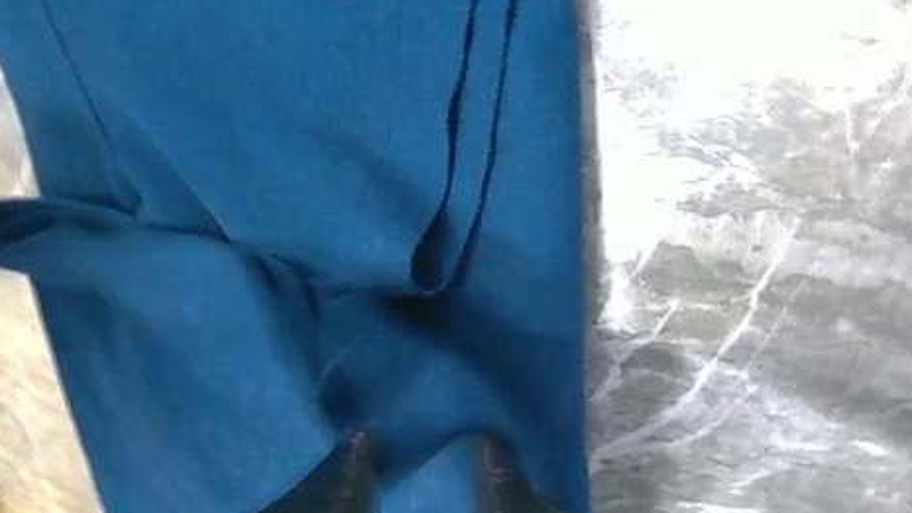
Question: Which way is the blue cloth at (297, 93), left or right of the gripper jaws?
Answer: Relative to my fingers, the blue cloth is on my left.

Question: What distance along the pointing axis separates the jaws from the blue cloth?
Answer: Along where the gripper points, the separation between its tips and the blue cloth is 3.6 in.

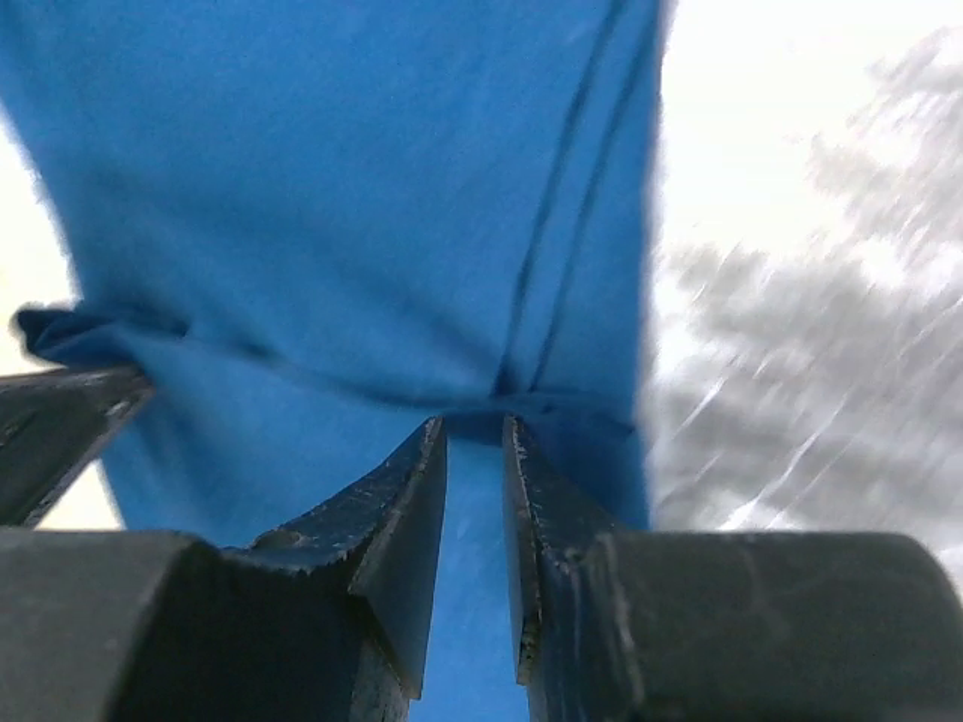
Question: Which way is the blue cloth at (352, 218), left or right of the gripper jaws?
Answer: Relative to my fingers, the blue cloth is on my left.

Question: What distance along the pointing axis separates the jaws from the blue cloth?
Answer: Along where the gripper points, the separation between its tips and the blue cloth is 2.1 in.

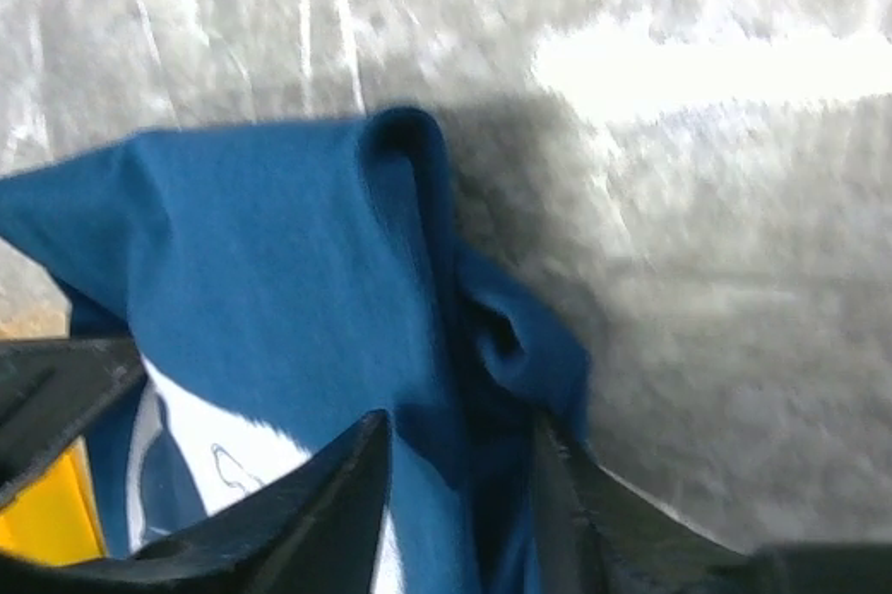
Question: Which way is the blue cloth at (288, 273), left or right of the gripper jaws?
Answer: Relative to my fingers, the blue cloth is on my left.

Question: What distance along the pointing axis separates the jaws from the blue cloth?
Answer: Along where the gripper points, the separation between its tips and the blue cloth is 1.4 in.

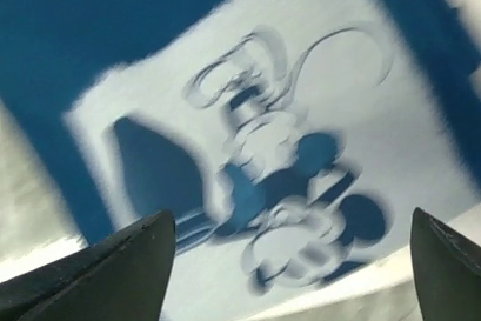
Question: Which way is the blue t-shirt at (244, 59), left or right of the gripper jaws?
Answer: Relative to my fingers, the blue t-shirt is on my left.

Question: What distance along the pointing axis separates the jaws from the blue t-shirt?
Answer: Along where the gripper points, the separation between its tips and the blue t-shirt is 4.2 in.

